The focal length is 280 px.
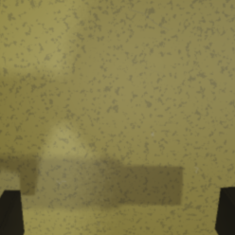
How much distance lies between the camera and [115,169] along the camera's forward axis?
0.130 meters

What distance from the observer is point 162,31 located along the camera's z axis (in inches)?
4.43

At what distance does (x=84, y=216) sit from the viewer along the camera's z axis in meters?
0.137

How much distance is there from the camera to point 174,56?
0.380 ft

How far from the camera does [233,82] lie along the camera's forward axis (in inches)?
4.74

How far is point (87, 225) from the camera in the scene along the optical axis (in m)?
0.138

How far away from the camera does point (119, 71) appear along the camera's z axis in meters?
0.116

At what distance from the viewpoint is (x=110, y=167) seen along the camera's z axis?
0.130m
